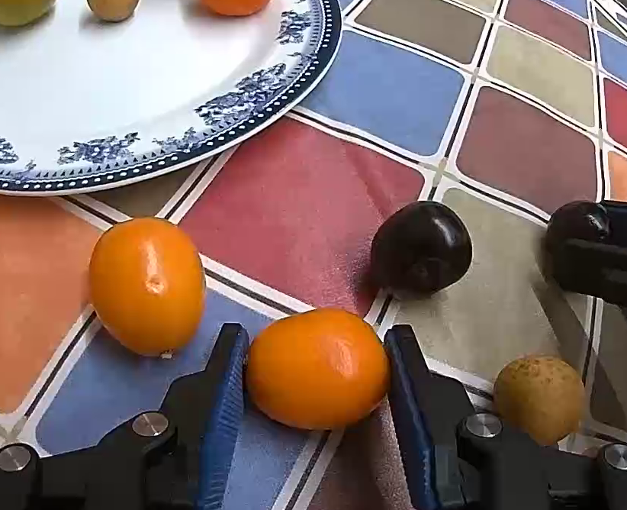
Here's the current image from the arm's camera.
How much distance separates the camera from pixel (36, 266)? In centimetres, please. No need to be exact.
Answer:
13 centimetres.
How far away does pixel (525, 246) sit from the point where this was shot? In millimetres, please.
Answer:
163 millimetres.
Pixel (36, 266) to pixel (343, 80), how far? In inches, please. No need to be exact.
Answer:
6 inches.
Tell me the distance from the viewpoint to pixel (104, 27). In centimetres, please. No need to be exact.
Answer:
19 centimetres.
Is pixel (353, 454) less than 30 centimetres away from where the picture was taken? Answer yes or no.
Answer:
Yes.
